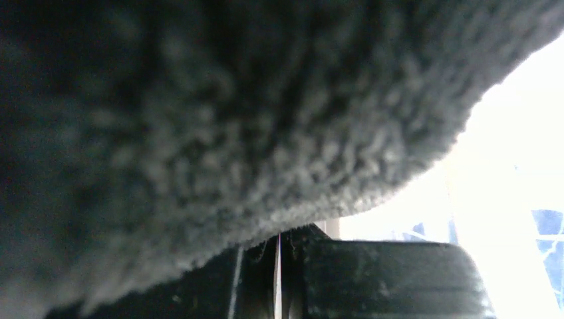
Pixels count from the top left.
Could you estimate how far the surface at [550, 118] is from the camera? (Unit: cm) 71.1 cm or so.
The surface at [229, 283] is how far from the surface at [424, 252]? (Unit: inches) Just about 0.9 in.
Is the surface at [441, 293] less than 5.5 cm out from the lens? Yes
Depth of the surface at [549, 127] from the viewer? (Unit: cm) About 71.5 cm from the camera.
